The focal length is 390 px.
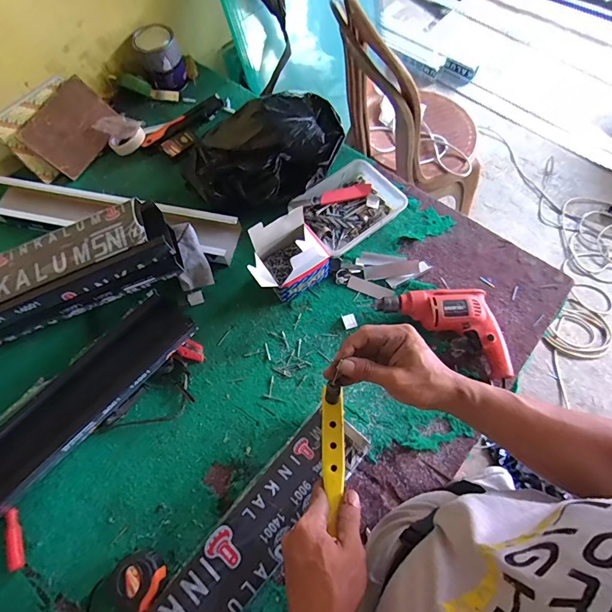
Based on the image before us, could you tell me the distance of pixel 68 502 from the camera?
2.171ft

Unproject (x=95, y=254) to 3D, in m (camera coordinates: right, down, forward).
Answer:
(-0.377, -0.093, 0.696)

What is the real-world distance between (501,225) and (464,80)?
0.91m

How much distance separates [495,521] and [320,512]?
16.4cm

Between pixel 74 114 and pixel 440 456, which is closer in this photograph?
pixel 440 456

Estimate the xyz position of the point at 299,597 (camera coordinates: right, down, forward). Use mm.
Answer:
(-6, 261, 349)

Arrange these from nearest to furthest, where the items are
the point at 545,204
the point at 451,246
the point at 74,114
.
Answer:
the point at 451,246 < the point at 74,114 < the point at 545,204

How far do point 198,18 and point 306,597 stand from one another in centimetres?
139.3

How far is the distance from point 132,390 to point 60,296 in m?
0.22

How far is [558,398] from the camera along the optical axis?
4.366ft

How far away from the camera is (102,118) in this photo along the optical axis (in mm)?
962

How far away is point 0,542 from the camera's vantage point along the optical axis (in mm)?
629

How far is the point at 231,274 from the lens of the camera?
0.83 metres

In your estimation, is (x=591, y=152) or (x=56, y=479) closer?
(x=56, y=479)

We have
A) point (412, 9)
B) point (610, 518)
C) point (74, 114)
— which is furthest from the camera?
point (412, 9)

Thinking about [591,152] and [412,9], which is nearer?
[591,152]

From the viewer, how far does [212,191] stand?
0.84m

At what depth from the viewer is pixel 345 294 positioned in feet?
2.65

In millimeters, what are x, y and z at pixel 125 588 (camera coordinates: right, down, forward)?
(-268, 419, 578)

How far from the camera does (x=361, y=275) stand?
2.681 feet

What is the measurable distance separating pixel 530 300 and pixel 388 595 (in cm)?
65.1

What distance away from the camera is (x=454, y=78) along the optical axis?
2017 mm

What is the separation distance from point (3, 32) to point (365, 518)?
1.21 m
